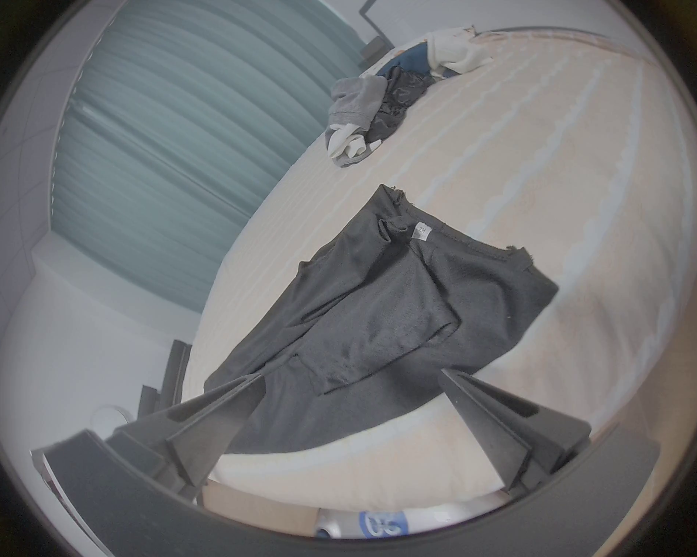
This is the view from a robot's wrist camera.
For my depth test, please say which of the point at column 212, row 260 and the point at column 423, row 351 is the farther object.

point at column 212, row 260

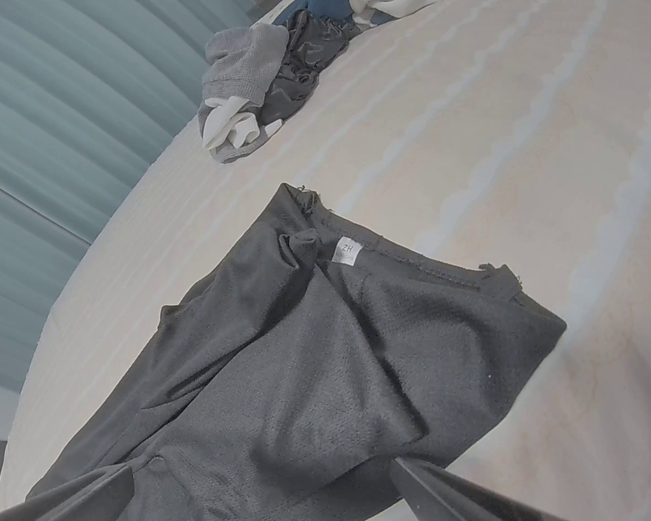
For my depth test, please say which of the point at column 382, row 505 and the point at column 453, row 180 is the farther object.

point at column 453, row 180

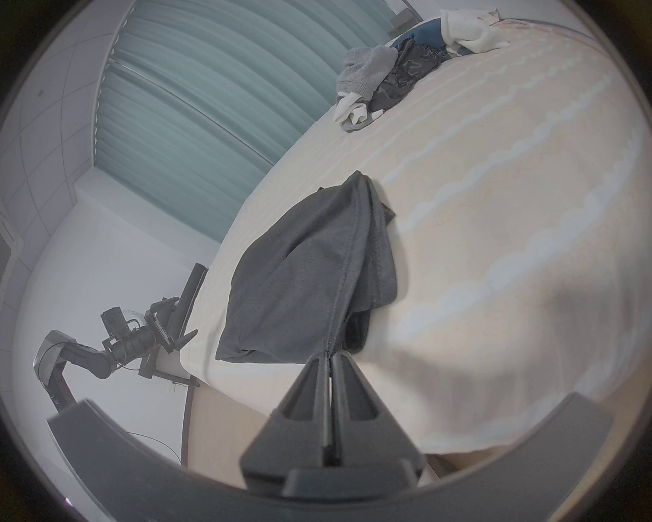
For my depth test, please say which of the point at column 243, row 333 and the point at column 208, row 211 is the farther object.

point at column 208, row 211

